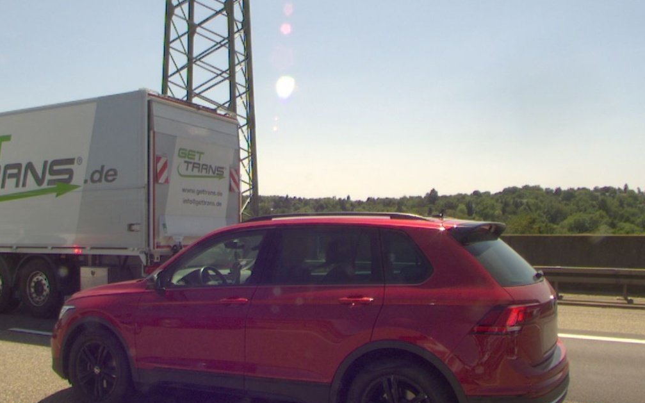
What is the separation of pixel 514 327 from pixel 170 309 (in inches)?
100

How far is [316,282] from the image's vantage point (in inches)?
176

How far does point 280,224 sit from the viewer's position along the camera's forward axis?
4759 mm

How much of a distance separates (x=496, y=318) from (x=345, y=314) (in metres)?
0.94

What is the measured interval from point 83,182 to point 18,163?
1.66 metres

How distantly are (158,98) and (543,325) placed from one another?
24.3 feet

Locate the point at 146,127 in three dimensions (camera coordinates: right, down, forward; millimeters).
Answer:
(-2789, -1119, 9740)

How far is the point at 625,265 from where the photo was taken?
14763 millimetres

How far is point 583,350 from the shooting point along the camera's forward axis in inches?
342

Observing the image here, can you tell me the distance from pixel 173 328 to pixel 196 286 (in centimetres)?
36

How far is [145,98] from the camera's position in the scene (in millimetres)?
9711

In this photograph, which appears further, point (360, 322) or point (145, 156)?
point (145, 156)

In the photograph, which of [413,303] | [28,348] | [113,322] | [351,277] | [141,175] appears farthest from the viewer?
[141,175]

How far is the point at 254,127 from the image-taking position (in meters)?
52.1

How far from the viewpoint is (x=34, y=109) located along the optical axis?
10766 mm

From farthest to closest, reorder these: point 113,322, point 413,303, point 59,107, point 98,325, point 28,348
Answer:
point 59,107, point 28,348, point 98,325, point 113,322, point 413,303

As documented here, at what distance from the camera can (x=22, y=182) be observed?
10808 mm

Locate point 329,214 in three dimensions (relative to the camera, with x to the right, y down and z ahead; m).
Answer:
(0.04, 0.10, 4.60)

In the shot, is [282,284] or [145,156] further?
[145,156]

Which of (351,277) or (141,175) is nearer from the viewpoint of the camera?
(351,277)

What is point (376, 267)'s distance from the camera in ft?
13.7

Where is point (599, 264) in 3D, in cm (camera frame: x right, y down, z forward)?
(624, 140, 1500)

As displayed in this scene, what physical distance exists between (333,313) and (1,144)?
9422 mm
